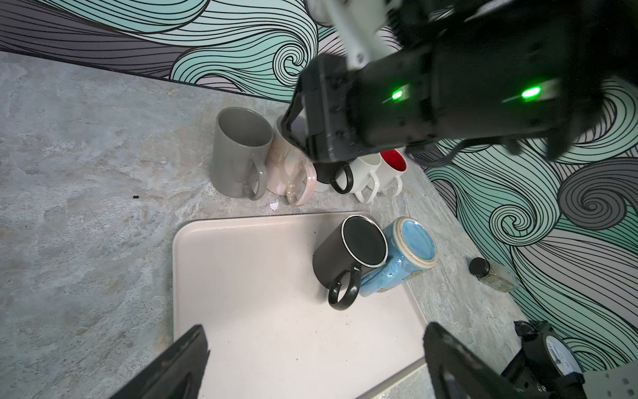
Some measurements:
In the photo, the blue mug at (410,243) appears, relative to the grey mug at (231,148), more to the right.
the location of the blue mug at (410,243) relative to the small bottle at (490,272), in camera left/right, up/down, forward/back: 27.2cm to the left, 9.6cm up and 19.3cm back
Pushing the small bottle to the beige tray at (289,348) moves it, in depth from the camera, closer
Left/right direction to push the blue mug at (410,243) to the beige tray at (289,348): left.
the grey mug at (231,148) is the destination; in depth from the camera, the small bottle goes closer
